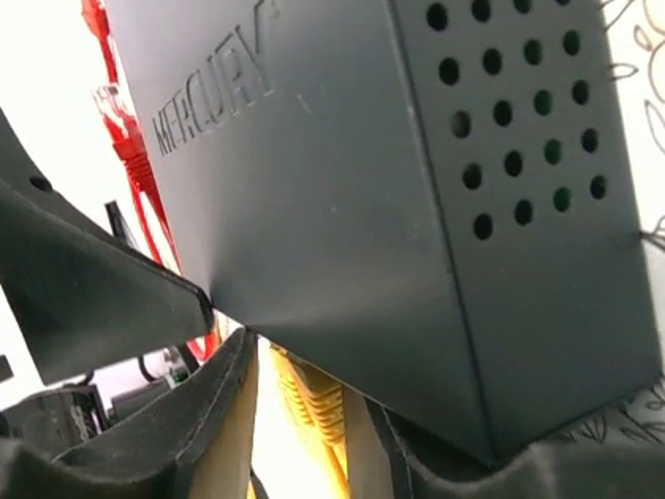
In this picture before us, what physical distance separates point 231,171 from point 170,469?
67 millimetres

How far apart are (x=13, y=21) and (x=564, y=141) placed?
0.62 m

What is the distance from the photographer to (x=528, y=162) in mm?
63

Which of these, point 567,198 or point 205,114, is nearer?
point 567,198

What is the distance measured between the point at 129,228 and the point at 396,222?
59.6 cm

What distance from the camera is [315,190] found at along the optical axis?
0.279ft

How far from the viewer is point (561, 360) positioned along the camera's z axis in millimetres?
67

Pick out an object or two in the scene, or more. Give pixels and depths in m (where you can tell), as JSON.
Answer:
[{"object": "switch", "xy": [399, 113], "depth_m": 0.061}, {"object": "yellow plug", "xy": [314, 406]}]

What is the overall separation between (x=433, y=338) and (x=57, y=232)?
149mm

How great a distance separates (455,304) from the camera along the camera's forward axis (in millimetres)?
63

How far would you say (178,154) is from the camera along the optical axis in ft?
0.51

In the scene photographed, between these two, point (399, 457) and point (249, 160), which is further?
point (249, 160)

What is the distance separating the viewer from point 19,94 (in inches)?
22.98

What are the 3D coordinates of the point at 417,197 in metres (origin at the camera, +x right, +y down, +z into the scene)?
(0.008, -0.005, 0.062)

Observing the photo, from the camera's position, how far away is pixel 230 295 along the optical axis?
0.15 meters

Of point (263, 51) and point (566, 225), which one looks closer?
point (566, 225)

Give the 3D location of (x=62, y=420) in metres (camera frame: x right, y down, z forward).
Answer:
(-0.179, 0.113, 0.401)

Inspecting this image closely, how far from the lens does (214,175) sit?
0.13 m
